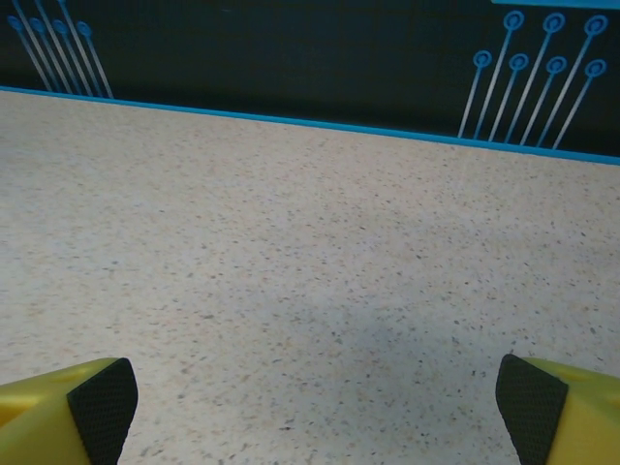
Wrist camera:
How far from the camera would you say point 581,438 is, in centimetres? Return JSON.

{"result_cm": 6.6}

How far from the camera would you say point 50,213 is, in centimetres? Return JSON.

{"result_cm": 37.6}

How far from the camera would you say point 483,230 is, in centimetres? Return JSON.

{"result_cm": 34.6}

